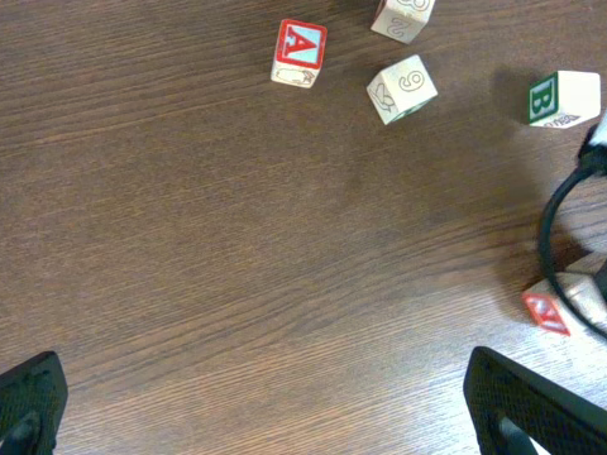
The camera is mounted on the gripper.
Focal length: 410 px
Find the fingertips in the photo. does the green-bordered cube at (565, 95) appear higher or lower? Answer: higher
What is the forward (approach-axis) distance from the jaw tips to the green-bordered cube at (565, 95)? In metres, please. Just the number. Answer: 0.217
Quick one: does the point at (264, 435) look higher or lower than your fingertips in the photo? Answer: lower
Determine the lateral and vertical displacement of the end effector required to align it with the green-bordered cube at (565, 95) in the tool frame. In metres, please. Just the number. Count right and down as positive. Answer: (0.202, -0.032)
